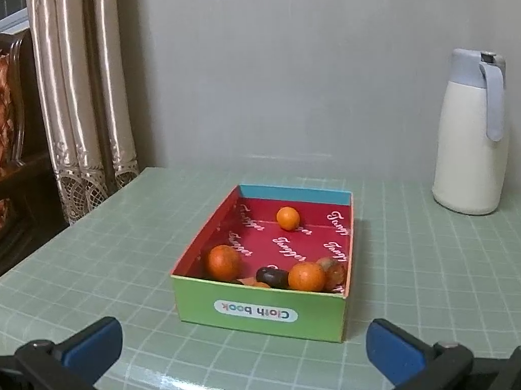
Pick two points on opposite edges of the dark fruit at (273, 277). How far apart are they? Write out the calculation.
True size ≈ 3.5 cm
Opposite edges: (256, 271), (287, 282)
Size in the image = √((287 - 256)² + (282 - 271)²) = 33 px
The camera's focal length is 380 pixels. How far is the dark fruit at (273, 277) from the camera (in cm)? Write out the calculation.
Depth = focal length · true size / size in the image = 380 · 3.5 / 33 = 40.3 cm
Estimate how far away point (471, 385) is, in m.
0.080
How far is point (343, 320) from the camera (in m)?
0.315
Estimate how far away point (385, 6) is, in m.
0.561
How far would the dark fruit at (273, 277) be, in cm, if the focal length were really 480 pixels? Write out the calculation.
Depth = focal length · true size / size in the image = 480 · 3.5 / 33 = 50.9 cm
